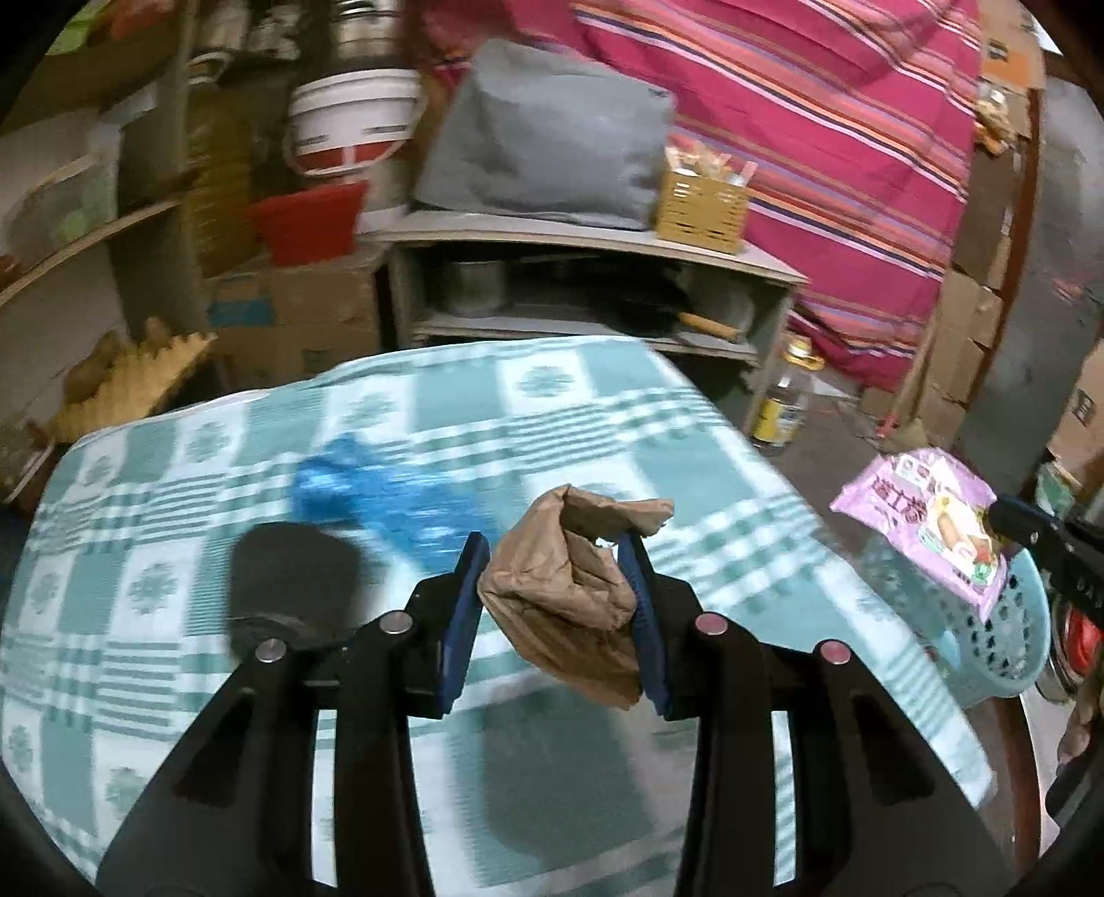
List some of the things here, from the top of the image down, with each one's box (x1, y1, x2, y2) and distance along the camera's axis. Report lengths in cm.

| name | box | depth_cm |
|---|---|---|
| gray bag | [414, 39, 673, 230] | 60.7 |
| white plastic bucket | [286, 69, 424, 177] | 59.5 |
| yellow plastic basket | [656, 169, 749, 253] | 63.5 |
| red plastic container | [248, 180, 368, 266] | 55.7 |
| cardboard box | [207, 247, 382, 389] | 58.3 |
| oil bottle | [751, 334, 825, 456] | 101.8 |
| cardboard box | [859, 386, 895, 421] | 131.6 |
| blue plastic bag | [291, 434, 498, 573] | 21.4 |

